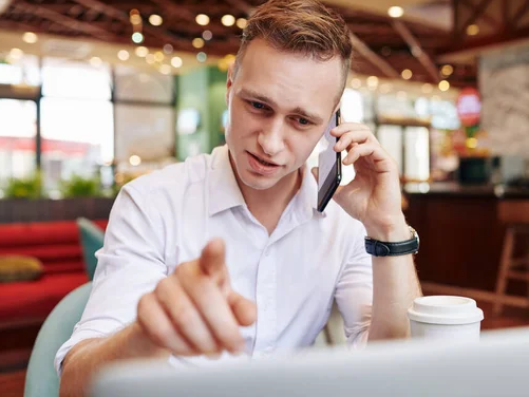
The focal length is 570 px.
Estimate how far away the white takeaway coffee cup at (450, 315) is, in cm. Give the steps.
Edge pixels: (408, 316), (483, 318)
Actual size ≈ 10.0 cm
Size in the image = √((483 − 408)² + (318 − 316)²) = 75 px
Distance = focal length × actual size ÷ size in the image = 570 × 10.0 ÷ 75 = 76.0 cm
